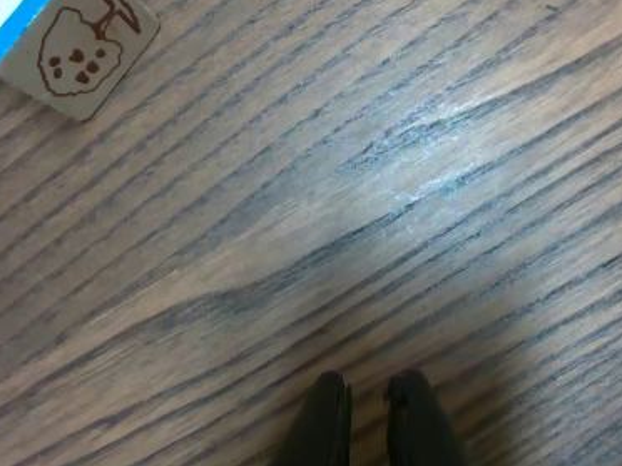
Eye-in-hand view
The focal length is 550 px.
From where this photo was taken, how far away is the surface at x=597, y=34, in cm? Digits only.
11.2

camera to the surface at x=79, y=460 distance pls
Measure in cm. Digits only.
12.1

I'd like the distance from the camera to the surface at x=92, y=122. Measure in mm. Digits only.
130

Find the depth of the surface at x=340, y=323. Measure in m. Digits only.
0.114

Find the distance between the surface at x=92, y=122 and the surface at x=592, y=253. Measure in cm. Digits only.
11.4

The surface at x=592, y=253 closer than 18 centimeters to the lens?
Yes

